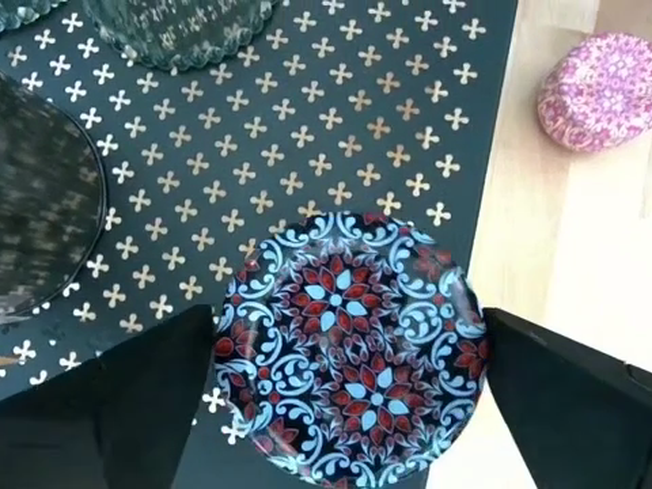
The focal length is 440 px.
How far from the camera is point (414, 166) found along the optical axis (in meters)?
0.144

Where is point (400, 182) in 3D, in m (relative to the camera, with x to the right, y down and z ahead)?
(0.024, -0.020, 0.144)

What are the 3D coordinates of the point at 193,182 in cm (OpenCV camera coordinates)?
(-4.4, -2.0, 14.4)

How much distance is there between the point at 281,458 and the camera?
0.095 m

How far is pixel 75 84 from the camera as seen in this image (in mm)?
147

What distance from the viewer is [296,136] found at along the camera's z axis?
5.73 inches

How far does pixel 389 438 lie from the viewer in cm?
9.4

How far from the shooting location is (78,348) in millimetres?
136

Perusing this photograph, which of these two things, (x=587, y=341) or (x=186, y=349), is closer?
(x=186, y=349)

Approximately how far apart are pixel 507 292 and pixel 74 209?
0.241m

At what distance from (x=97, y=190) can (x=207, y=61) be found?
0.187ft

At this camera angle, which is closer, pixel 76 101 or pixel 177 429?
pixel 177 429

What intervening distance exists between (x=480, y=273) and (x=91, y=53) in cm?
23.4

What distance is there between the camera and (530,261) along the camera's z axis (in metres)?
0.278

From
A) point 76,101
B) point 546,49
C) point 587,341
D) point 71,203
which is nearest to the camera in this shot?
point 71,203

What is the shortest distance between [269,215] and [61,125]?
2.77 inches

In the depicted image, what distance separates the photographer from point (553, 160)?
0.285 meters
